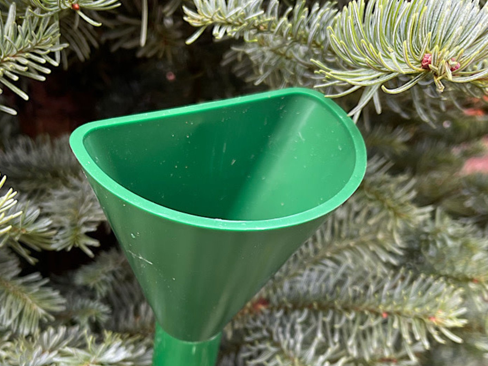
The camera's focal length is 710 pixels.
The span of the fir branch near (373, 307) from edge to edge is 4 cm.
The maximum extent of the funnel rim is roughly 10 cm.
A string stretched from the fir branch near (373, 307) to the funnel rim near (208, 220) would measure 16 cm.
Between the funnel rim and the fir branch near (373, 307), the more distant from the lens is the fir branch.
